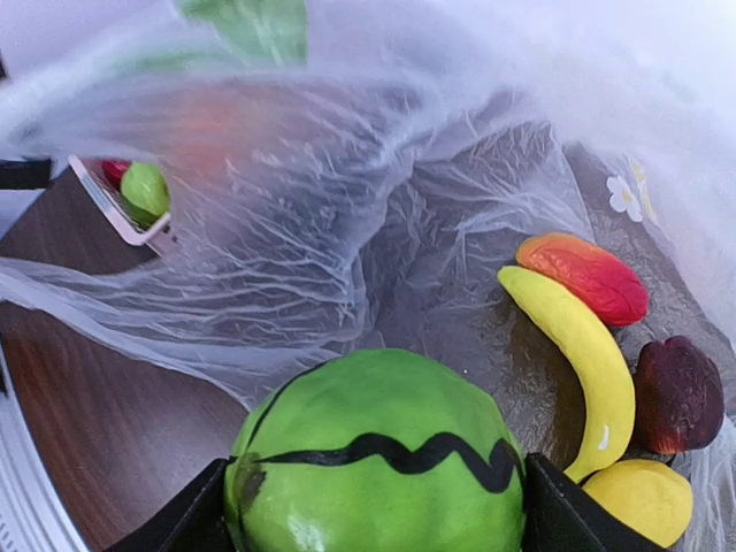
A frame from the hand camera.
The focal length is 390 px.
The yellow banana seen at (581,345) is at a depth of 21.5 cm.
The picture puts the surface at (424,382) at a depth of 8.1 cm.
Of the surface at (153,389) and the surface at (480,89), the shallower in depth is the surface at (153,389).
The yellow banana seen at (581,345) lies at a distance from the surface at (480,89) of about 33.6 cm.
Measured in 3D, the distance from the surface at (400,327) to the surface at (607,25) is 40.2 cm.
